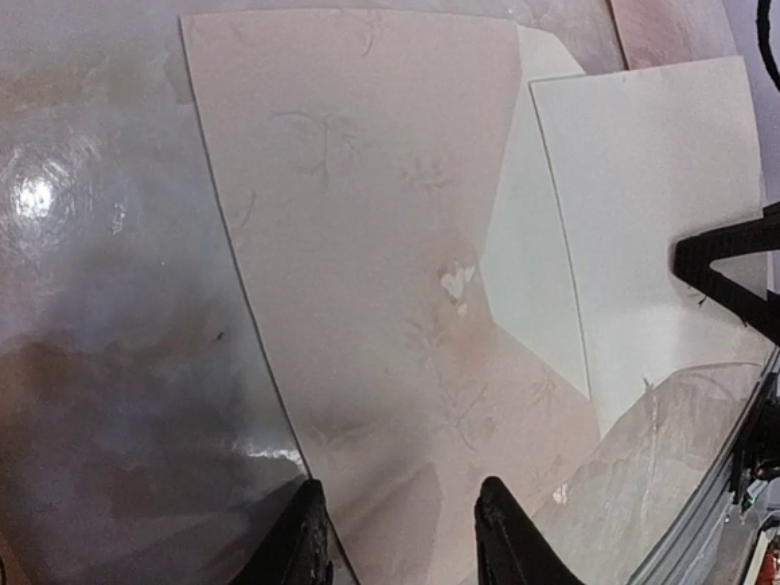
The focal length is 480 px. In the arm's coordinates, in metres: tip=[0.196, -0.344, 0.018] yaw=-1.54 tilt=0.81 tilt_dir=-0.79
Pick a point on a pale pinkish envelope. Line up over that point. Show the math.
Pale pinkish envelope: at (357, 127)
Spot straight below the gripper: (368, 481)
Gap right in the image ≈ -0.002 m
Gap up in the image ≈ 0.083 m
Image right, in the arm's axes = (cos(yaw), sin(yaw)) = (cos(-1.54), sin(-1.54)) = (0.031, -1.000)
Image up, in the arm's axes = (-sin(yaw), cos(yaw)) = (1.000, 0.031)
Move = gap right × image right + gap up × image up = -0.002 × (0.031, -1.000) + 0.083 × (1.000, 0.031) = (0.083, 0.005) m
New position = tip + move = (0.196, -0.344) + (0.083, 0.005) = (0.279, -0.339) m
Length of the move = √(0.083² + 0.005²) = 0.083 m
Lined up to begin with (within 0.02 m)? 0.083 ≥ 0.02, so no
